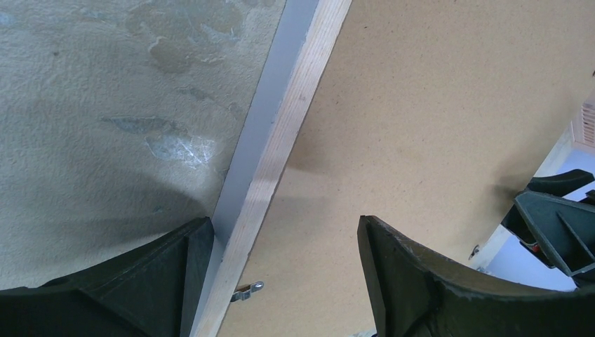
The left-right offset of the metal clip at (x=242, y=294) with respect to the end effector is 3 centimeters left.
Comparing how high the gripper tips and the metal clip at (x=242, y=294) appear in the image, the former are higher.
